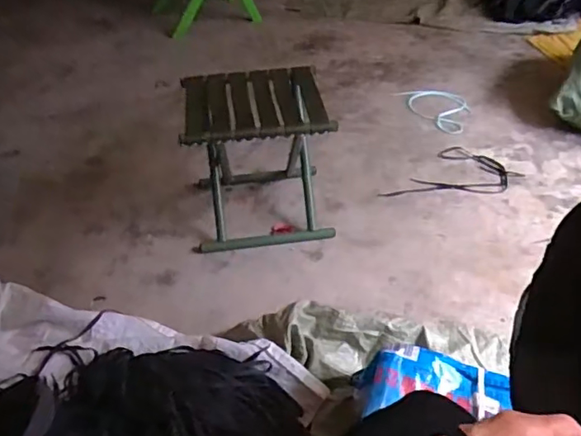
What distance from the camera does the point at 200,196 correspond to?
134.7 cm

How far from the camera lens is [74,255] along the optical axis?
1240 mm

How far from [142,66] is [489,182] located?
130.6 cm

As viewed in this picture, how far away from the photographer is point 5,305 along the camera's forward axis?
1.099 m

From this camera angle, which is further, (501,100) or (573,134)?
(501,100)

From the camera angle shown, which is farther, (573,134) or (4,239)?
(573,134)

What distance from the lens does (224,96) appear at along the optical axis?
1.148 metres

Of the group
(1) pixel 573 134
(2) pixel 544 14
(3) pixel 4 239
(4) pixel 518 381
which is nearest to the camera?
(4) pixel 518 381

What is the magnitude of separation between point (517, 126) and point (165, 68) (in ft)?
3.992

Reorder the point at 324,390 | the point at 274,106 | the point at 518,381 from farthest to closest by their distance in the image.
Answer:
the point at 274,106, the point at 324,390, the point at 518,381

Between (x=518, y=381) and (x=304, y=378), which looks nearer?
(x=518, y=381)

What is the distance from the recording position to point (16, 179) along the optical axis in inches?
60.54

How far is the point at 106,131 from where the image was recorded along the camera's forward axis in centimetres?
172.9

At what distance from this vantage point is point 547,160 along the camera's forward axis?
4.814ft

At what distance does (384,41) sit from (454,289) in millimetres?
1264

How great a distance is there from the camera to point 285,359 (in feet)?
2.923

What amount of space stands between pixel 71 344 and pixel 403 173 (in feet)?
3.021

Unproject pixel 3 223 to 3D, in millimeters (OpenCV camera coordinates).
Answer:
(-741, 14, 1391)

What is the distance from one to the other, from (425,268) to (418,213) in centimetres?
18.4

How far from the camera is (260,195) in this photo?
135.9 cm

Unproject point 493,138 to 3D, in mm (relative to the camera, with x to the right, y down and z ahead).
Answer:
(581, -228, 1542)

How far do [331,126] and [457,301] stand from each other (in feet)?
1.441

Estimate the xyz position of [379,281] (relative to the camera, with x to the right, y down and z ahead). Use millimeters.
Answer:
(186, 133, 1130)
